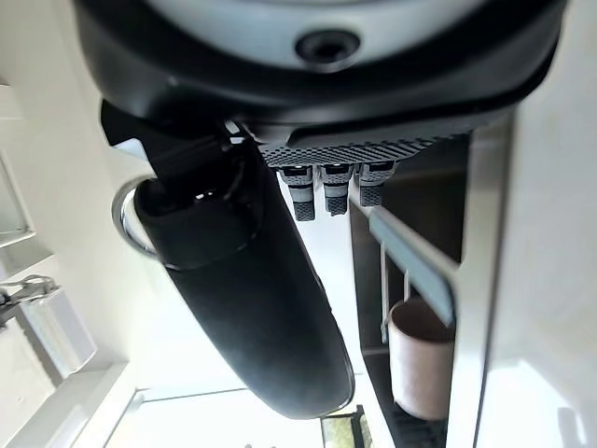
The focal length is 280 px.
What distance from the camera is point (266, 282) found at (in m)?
0.067

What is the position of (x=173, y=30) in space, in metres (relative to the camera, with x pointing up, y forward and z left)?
(0.031, 0.043, 0.019)

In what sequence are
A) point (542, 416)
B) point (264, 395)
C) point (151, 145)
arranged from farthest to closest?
point (542, 416) > point (264, 395) > point (151, 145)

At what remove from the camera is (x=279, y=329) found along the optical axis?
0.073 metres

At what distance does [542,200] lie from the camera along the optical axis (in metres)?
0.096

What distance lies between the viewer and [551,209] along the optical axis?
93mm

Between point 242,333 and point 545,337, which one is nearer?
point 242,333

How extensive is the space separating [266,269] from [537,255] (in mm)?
102

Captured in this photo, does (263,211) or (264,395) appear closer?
(263,211)

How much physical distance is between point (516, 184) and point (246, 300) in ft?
0.361

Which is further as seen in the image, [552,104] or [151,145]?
[552,104]

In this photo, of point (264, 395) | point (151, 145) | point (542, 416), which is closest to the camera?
point (151, 145)

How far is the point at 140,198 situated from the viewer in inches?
2.40

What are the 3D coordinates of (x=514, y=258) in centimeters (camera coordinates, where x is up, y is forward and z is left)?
(-0.9, 11.5, -8.9)

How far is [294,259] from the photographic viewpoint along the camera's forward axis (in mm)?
71

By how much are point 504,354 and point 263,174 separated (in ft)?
0.469

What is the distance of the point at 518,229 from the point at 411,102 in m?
0.089

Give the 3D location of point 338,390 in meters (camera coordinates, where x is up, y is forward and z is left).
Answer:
(-0.048, 0.088, -0.013)

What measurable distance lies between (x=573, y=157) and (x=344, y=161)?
0.067m

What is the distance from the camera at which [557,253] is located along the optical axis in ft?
0.307

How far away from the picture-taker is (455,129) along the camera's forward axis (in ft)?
0.197

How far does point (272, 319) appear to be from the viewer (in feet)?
0.235
